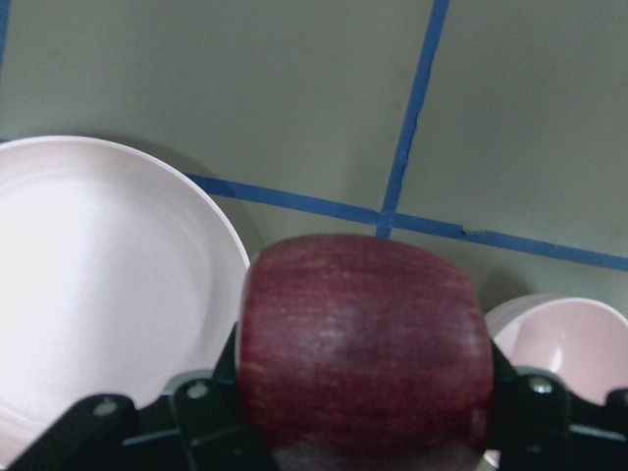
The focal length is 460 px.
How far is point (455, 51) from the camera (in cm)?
28.4
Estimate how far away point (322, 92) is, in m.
0.275
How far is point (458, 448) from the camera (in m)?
0.113
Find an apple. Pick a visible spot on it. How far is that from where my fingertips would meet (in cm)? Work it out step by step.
Where the fingertips would meet: at (355, 345), depth ≈ 15.9 cm
Apple: at (365, 370), depth ≈ 11.0 cm
Forward = object depth − fingertip depth = 11.0 − 15.9 = -4.9 cm
Right of the fingertips ≈ -0.1 cm
Down from the fingertips ≈ -0.6 cm
Total distance = √(forward² + right² + down²) = √((-4.9)² + (-0.1)² + (-0.6)²) = 4.9 cm
